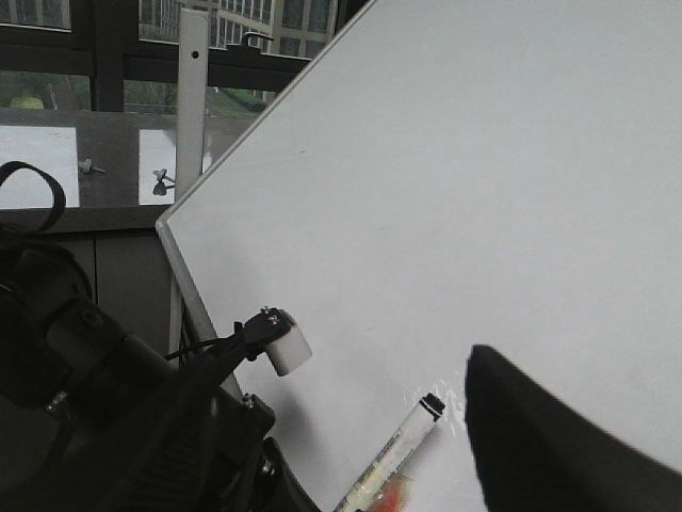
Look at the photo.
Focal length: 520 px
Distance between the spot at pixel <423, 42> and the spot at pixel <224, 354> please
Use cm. ~48.7cm
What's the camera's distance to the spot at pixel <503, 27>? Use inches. ~21.5in
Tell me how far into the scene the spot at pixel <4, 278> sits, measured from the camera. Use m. ~0.247m
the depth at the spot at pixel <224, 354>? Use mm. ~277mm
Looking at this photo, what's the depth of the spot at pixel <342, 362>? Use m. ~0.418m
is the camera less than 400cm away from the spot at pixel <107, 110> yep
